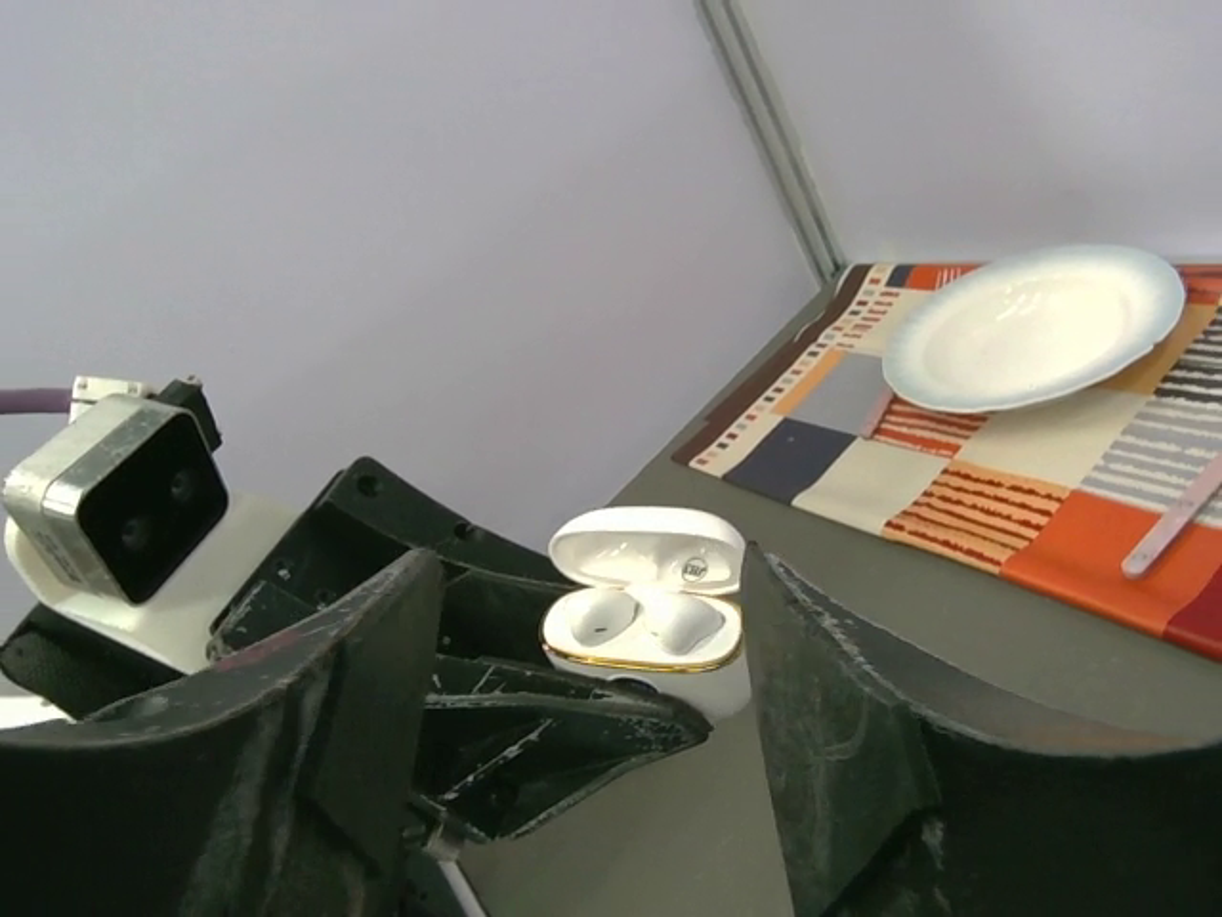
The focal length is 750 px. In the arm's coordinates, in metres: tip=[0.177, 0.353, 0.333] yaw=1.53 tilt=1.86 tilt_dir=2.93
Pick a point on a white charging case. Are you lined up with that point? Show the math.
White charging case: pixel (642, 553)
Going straight down, the gripper lands at: (708, 726)
Gap right in the image ≈ 0.000 m
Gap up in the image ≈ 0.033 m
Image right, in the arm's axes = (cos(yaw), sin(yaw)) = (cos(1.53), sin(1.53)) = (0.041, 0.999)
Image up, in the arm's axes = (-sin(yaw), cos(yaw)) = (-0.999, 0.041)
Move = gap right × image right + gap up × image up = 0.000 × (0.041, 0.999) + 0.033 × (-0.999, 0.041) = (-0.033, 0.001) m
Goal = tip + move = (0.177, 0.353) + (-0.033, 0.001) = (0.144, 0.354) m
Length of the move = √((-0.033)² + 0.001²) = 0.033 m
Lined up (within 0.02 m)? 0.033 ≥ 0.02, so no
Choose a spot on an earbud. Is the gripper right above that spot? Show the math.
Earbud: pixel (600, 616)
Going straight down, the gripper lands at: (708, 726)
Gap right in the image ≈ -0.015 m
Gap up in the image ≈ 0.021 m
Image right, in the arm's axes = (cos(yaw), sin(yaw)) = (cos(1.53), sin(1.53)) = (0.041, 0.999)
Image up, in the arm's axes = (-sin(yaw), cos(yaw)) = (-0.999, 0.041)
Move = gap right × image right + gap up × image up = -0.015 × (0.041, 0.999) + 0.021 × (-0.999, 0.041) = (-0.022, -0.014) m
Goal = tip + move = (0.177, 0.353) + (-0.022, -0.014) = (0.155, 0.339) m
Length of the move = √((-0.022)² + (-0.014)²) = 0.026 m
Lined up (within 0.02 m)? 0.026 ≥ 0.02, so no
